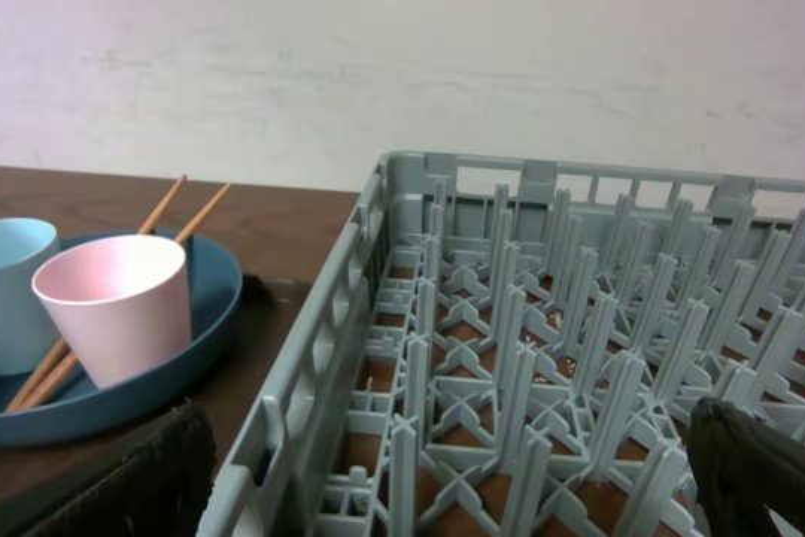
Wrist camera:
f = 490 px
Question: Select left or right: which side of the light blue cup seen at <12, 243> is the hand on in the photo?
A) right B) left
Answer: A) right

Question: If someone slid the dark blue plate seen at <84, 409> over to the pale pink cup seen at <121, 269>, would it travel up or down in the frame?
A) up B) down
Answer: A) up

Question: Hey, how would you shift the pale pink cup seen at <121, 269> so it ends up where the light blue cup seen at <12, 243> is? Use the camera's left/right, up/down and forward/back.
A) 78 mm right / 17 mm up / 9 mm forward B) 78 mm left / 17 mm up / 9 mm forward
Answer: B) 78 mm left / 17 mm up / 9 mm forward

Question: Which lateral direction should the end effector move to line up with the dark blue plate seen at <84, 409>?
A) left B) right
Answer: A) left

